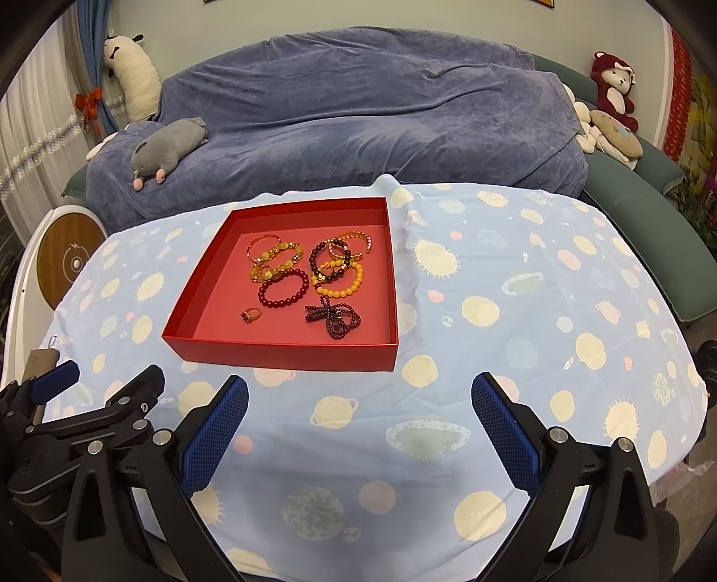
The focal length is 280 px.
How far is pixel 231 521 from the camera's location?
166 mm

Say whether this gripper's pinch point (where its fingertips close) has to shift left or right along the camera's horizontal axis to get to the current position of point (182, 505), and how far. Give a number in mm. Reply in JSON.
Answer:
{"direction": "left", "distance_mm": 40}

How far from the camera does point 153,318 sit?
319 mm

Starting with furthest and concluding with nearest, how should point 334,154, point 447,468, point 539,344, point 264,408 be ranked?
1. point 334,154
2. point 539,344
3. point 264,408
4. point 447,468

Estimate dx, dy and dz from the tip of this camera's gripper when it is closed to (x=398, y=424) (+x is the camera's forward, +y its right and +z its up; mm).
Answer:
(96, 33, -71)

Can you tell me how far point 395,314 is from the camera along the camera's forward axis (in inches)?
9.90

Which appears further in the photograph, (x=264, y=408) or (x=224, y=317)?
(x=224, y=317)

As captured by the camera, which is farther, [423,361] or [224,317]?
[224,317]

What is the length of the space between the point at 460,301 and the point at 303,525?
0.284m

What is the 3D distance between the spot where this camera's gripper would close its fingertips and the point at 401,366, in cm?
14.2

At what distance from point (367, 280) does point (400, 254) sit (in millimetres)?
61

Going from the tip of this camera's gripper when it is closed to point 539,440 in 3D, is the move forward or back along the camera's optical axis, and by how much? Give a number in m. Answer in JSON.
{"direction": "back", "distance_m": 0.066}

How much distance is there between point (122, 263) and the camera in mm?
421

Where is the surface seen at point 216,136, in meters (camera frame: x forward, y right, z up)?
(1.086, -0.725, 0.836)

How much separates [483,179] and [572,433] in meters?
0.911

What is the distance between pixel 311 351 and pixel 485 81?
4.707 ft

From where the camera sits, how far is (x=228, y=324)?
0.306 metres

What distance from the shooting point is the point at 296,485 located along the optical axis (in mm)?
193

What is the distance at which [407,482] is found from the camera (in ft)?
0.625

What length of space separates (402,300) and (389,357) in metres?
0.091

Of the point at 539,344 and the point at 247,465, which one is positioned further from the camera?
the point at 539,344

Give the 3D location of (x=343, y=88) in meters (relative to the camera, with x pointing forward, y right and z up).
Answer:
(0.985, -0.076, 0.964)

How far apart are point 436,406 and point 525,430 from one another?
17.3 centimetres

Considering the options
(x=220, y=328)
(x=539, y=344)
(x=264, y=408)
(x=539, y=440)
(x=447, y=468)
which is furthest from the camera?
(x=220, y=328)

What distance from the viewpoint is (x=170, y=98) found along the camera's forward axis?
3.289ft

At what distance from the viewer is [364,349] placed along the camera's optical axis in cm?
23.0

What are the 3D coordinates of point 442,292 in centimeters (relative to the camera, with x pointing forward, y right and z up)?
(31.8, 9.7, 1.1)
